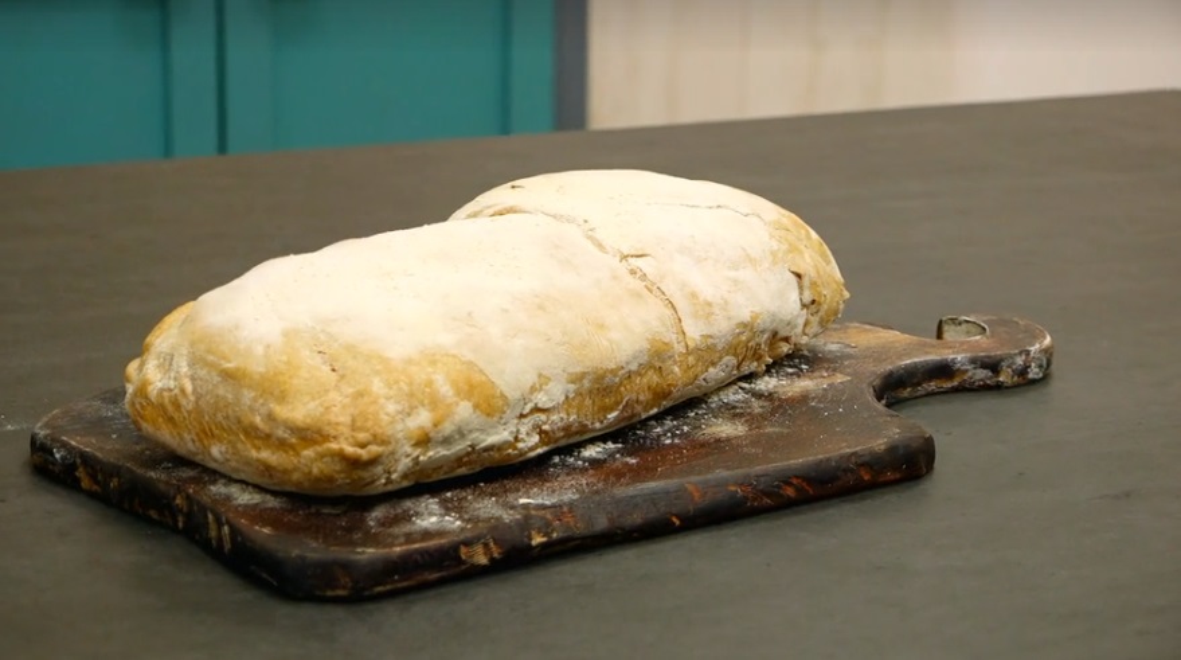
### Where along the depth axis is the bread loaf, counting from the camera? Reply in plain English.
I'd estimate 45 inches.

